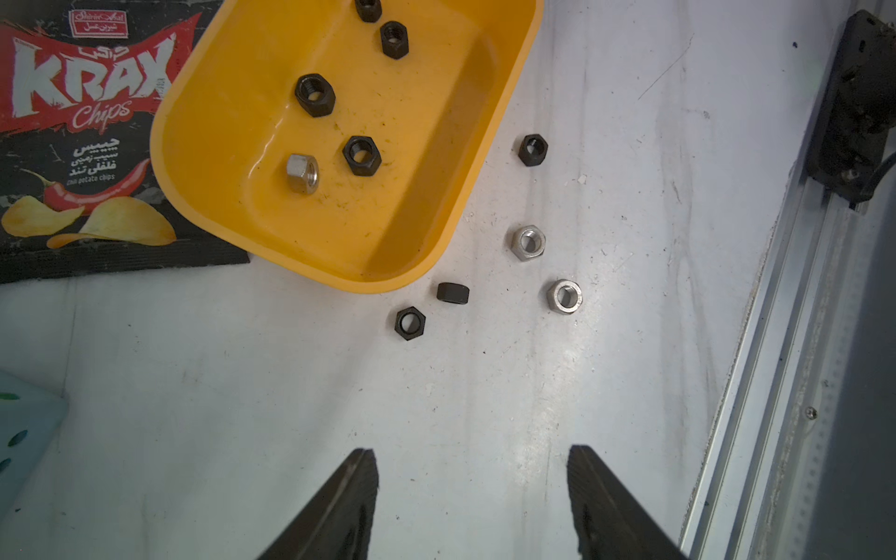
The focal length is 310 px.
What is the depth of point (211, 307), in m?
0.211
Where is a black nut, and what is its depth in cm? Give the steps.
Position in the image: (315, 94)
Endpoints: (303, 107), (328, 82)
Size in pixels = √((328 - 303)² + (107 - 82)²) = 35 px
True size ≈ 2.4 cm
Depth = focal length × true size / size in pixels = 310 × 2.4 / 35 = 21.3 cm
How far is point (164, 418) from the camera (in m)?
0.200
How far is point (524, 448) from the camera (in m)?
0.235
